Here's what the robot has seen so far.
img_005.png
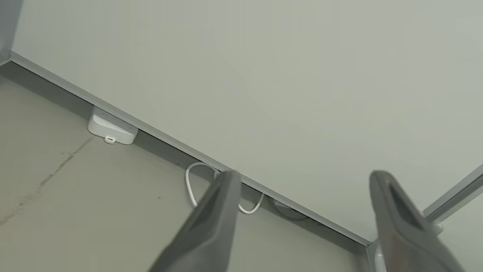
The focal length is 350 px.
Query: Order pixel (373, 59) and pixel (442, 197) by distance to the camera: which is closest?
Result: pixel (373, 59)
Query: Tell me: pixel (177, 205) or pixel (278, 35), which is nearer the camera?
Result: pixel (278, 35)
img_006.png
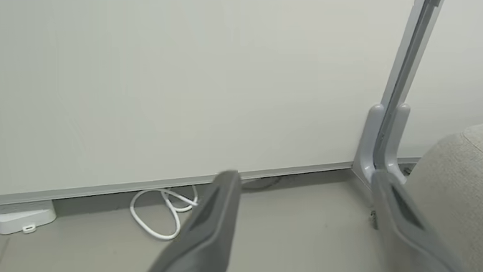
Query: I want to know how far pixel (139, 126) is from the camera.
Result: 67.3 cm
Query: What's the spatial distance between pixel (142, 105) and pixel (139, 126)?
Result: 4.0 cm
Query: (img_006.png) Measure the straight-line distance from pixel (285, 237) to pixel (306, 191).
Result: 16.9 cm
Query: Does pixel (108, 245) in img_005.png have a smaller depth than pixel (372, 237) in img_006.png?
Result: yes
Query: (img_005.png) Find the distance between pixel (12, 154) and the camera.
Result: 68.7 cm
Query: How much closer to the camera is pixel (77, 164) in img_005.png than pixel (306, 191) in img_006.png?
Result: 13.2 cm
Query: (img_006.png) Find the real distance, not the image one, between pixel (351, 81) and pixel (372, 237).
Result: 35.2 cm
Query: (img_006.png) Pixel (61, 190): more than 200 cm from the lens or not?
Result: no
